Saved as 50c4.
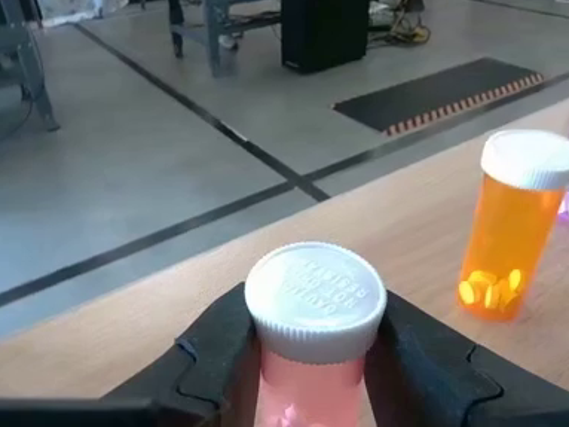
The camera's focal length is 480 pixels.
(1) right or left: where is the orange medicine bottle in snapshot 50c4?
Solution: Right
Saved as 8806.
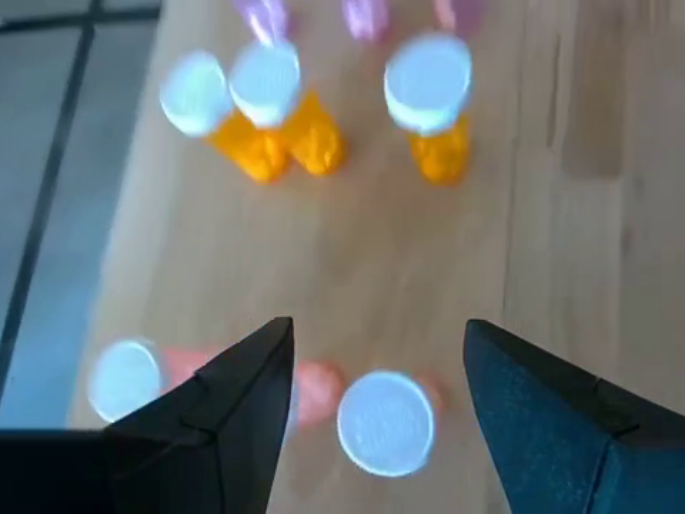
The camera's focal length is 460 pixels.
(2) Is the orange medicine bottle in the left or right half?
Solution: Left
